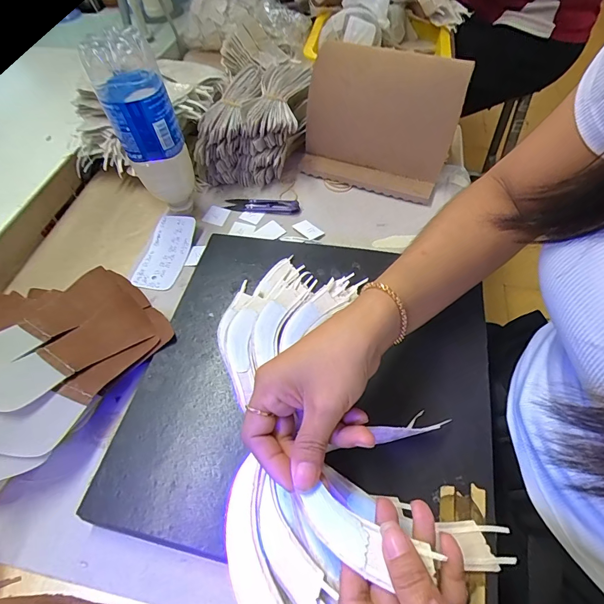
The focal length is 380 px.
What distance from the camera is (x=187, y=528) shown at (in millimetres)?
280

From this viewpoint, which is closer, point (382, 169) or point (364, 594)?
point (364, 594)

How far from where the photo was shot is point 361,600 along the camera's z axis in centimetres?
20.3

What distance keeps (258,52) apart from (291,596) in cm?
74.7

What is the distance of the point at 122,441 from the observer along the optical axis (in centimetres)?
31.5

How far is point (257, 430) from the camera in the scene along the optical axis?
24.2cm

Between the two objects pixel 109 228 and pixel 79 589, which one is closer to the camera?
pixel 79 589

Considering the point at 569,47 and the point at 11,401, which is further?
the point at 569,47

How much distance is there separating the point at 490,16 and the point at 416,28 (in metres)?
0.375

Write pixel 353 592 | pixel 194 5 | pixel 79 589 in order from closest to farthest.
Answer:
pixel 353 592
pixel 79 589
pixel 194 5

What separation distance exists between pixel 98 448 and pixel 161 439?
0.068 metres

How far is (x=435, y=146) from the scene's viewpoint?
0.464 metres

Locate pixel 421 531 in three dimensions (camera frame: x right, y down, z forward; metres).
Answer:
(0.070, 0.136, 0.222)

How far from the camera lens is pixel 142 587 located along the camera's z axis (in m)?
0.277

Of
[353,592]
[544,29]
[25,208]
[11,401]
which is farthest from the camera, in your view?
[544,29]

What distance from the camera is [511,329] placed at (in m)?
0.455

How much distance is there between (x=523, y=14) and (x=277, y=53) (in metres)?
0.646

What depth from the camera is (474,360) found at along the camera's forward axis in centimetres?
33.7

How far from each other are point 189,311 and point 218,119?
0.822ft

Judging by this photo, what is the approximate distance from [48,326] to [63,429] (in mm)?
112

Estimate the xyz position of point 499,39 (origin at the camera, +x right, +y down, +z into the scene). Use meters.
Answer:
(0.495, -0.660, 0.944)

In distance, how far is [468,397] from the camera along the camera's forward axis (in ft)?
1.051

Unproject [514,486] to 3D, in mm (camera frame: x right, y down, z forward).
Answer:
(177, 154, 313)
